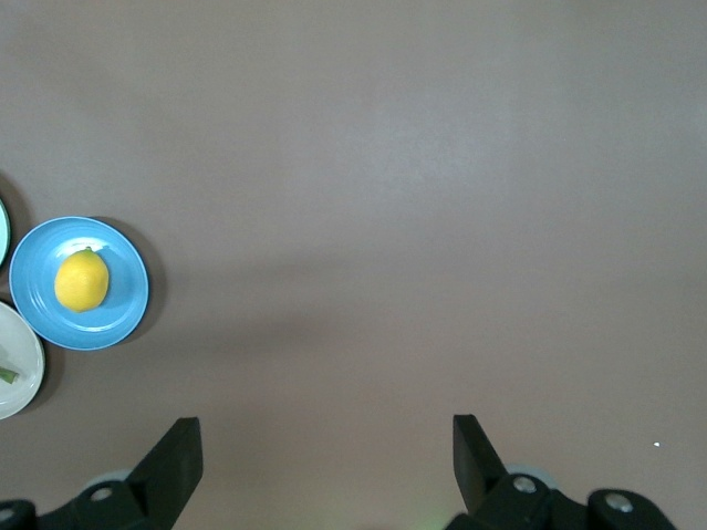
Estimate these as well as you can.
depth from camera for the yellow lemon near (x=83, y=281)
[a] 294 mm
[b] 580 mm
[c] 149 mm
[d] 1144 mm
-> b
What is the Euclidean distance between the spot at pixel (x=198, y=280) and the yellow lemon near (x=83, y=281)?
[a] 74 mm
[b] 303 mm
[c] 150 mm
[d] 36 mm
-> c
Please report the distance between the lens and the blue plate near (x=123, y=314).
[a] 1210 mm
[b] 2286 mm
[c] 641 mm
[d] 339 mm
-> c
